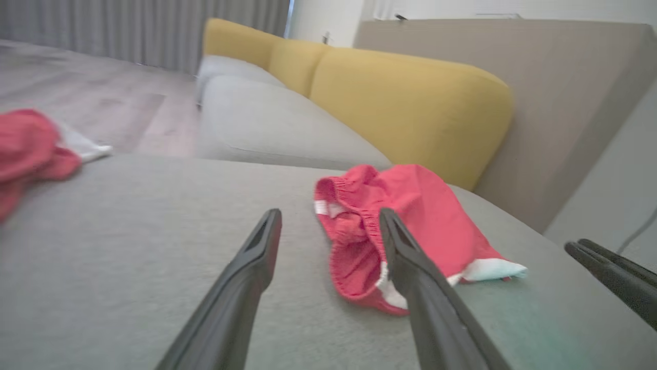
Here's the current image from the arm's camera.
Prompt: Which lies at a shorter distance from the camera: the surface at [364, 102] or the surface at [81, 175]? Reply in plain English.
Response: Between the surface at [364, 102] and the surface at [81, 175], the lens is nearest to the surface at [81, 175].

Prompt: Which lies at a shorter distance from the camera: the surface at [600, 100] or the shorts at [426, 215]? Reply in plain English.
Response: Between the surface at [600, 100] and the shorts at [426, 215], the lens is nearest to the shorts at [426, 215].

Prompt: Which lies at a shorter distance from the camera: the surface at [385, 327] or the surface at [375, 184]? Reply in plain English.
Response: Between the surface at [385, 327] and the surface at [375, 184], the lens is nearest to the surface at [385, 327].

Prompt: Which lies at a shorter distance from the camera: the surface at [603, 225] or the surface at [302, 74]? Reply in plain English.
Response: Between the surface at [603, 225] and the surface at [302, 74], the lens is nearest to the surface at [603, 225].

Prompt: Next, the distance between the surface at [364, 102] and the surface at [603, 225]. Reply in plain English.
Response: In the real scene, the surface at [364, 102] and the surface at [603, 225] are separated by 961 millimetres, point to point.

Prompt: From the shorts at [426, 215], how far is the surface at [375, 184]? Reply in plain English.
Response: The vector from the shorts at [426, 215] to the surface at [375, 184] has a length of 78 millimetres.

